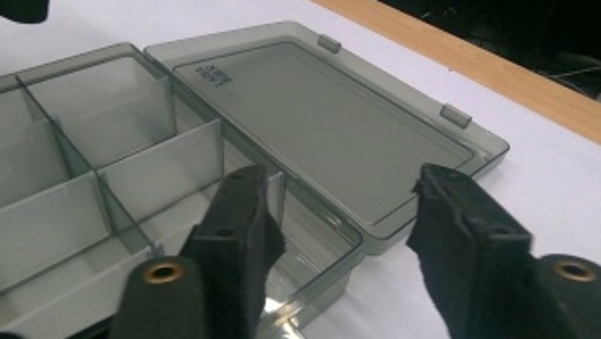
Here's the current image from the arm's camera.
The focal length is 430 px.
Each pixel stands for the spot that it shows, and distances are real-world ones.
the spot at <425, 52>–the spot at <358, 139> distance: 19 cm.
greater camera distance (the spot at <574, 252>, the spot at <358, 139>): The spot at <358, 139>.
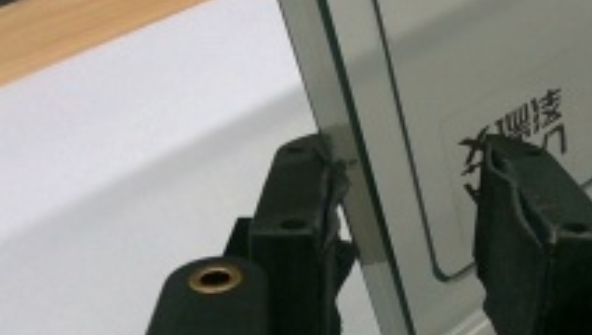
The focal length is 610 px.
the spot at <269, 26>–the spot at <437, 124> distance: 17 cm.
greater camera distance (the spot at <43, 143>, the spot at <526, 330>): The spot at <43, 143>.
